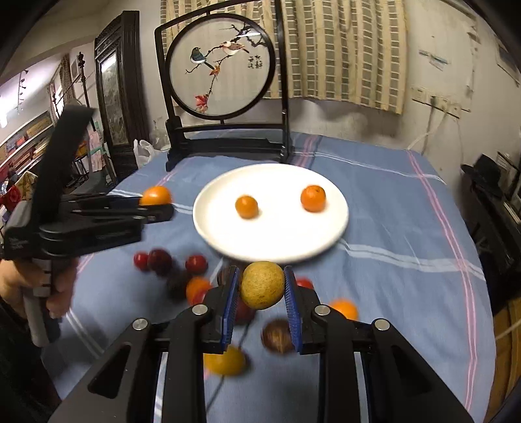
Could you tell me the width of the orange at column 313, row 194 in cm?
Answer: About 4.4 cm.
What distance is the orange at column 313, row 194 from the camera at in cm?
Answer: The orange at column 313, row 194 sits about 33.1 cm away.
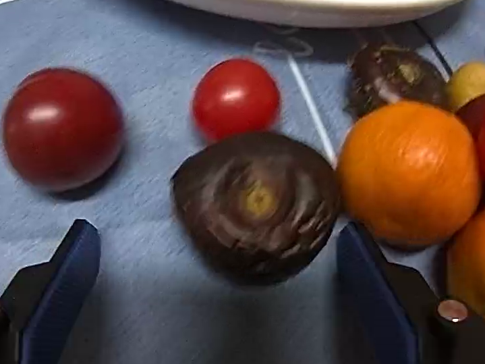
Could you tell me the width of the dark wrinkled fruit at column 255, row 198 in cm?
Answer: About 4.1 cm.
What distance is the glossy red tomato at column 61, row 119 from the camera at in cm?
Answer: The glossy red tomato at column 61, row 119 sits about 10.9 cm away.
